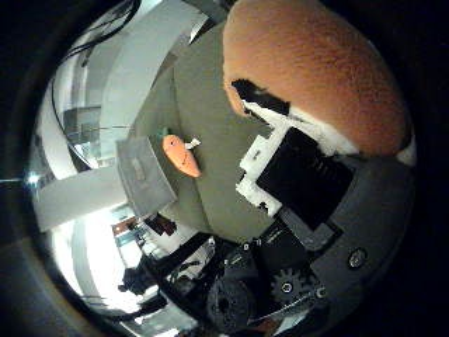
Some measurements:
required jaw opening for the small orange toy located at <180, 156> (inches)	2
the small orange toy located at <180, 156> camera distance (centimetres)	27
